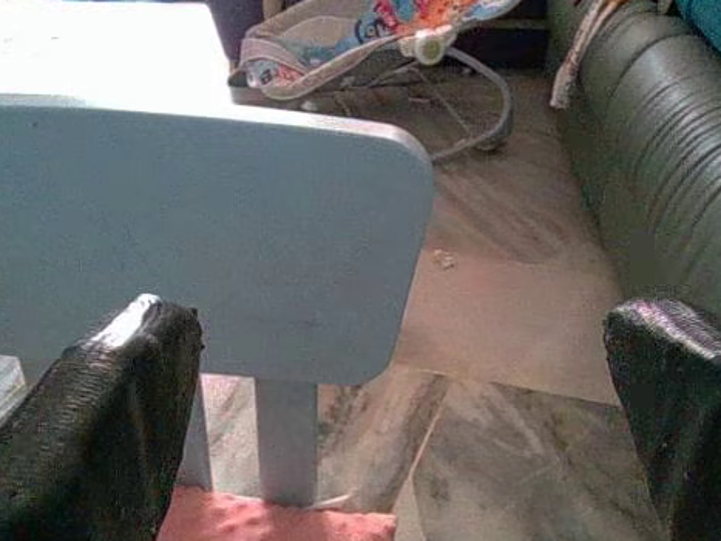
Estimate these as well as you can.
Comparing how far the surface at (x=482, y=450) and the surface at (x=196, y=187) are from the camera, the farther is the surface at (x=482, y=450).
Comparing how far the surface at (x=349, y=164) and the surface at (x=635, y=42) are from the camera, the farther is the surface at (x=635, y=42).
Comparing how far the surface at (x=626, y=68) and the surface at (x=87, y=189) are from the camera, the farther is the surface at (x=626, y=68).
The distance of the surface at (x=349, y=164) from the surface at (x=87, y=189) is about 16.1cm.
